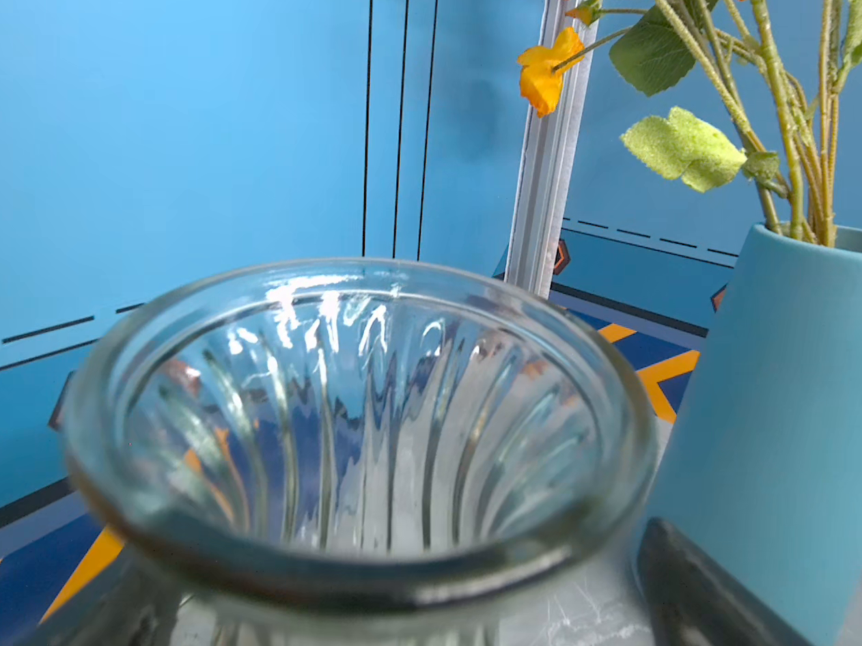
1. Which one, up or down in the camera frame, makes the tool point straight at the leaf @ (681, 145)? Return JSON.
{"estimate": "up"}
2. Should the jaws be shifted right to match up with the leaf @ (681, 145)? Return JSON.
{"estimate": true}
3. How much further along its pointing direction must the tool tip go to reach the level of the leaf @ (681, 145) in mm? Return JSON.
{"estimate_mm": 162}
